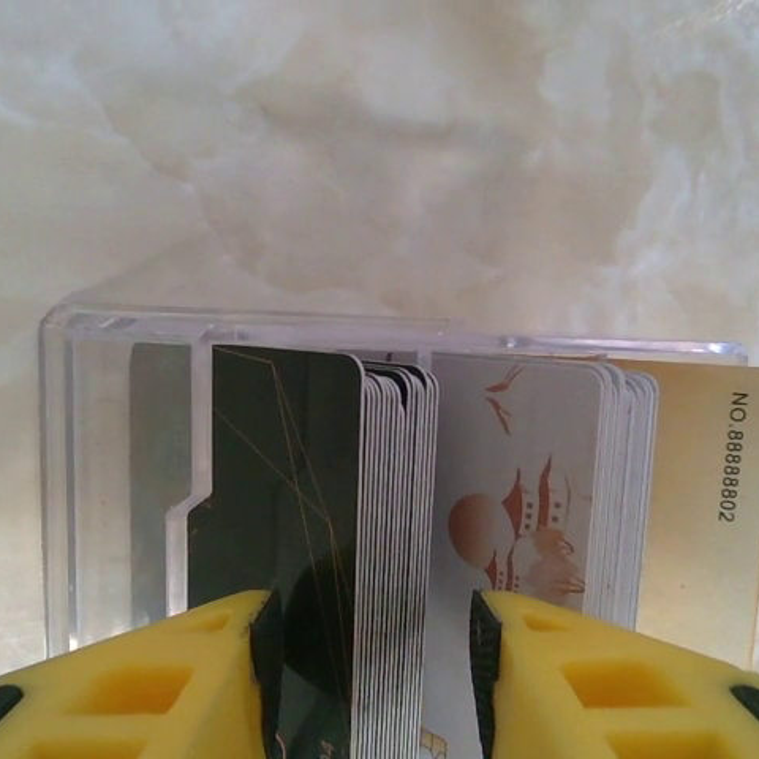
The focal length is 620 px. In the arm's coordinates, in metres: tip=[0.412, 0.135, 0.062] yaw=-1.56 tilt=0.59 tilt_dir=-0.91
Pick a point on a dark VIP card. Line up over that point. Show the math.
Dark VIP card: at (274, 525)
Spot straight below the gripper: (379, 621)
Error right in the image ≈ -0.014 m
Error up in the image ≈ 0.015 m
Image right, in the arm's axes = (cos(yaw), sin(yaw)) = (cos(-1.56), sin(-1.56)) = (0.011, -1.000)
Image up, in the arm's axes = (-sin(yaw), cos(yaw)) = (1.000, 0.011)
Move = error right × image right + error up × image up = -0.014 × (0.011, -1.000) + 0.015 × (1.000, 0.011) = (0.015, 0.014) m
New position = tip + move = (0.412, 0.135) + (0.015, 0.014) = (0.427, 0.149) m
Distance to move = √(0.015² + 0.014²) = 0.021 m
Lined up before the move (within 0.02 m)? 0.021 ≥ 0.02, so no
